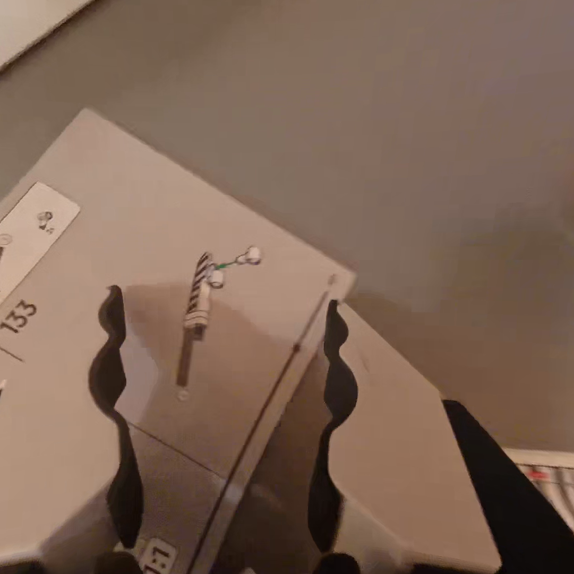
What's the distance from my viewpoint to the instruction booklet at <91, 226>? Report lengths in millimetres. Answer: Close to 151 millimetres.
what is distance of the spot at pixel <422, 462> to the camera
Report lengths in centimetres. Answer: I'd estimate 7.6 centimetres.
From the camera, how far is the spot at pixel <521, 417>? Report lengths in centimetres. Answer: It's roughly 18.0 centimetres from the lens.
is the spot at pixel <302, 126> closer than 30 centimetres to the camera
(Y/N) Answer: Y.
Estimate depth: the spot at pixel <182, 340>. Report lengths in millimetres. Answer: The camera is 145 millimetres from the spot at pixel <182, 340>.
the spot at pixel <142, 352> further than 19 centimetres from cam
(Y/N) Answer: N.
